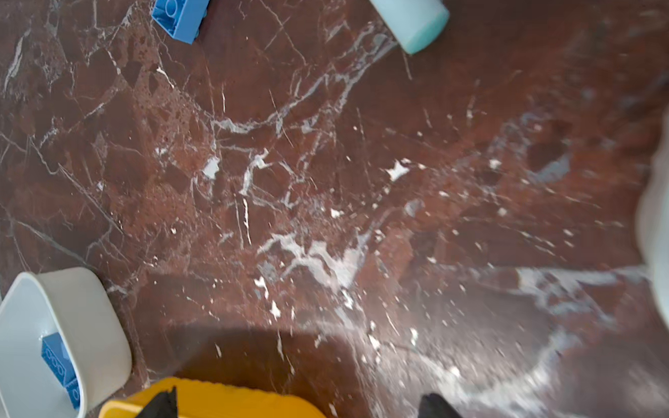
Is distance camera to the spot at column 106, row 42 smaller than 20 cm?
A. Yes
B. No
B. No
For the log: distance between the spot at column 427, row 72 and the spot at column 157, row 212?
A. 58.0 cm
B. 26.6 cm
B. 26.6 cm
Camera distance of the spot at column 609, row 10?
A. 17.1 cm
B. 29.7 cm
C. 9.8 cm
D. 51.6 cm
A. 17.1 cm
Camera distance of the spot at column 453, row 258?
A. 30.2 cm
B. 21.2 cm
B. 21.2 cm
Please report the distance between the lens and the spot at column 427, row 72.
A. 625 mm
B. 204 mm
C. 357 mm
B. 204 mm
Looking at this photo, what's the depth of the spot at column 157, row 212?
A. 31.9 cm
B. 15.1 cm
A. 31.9 cm
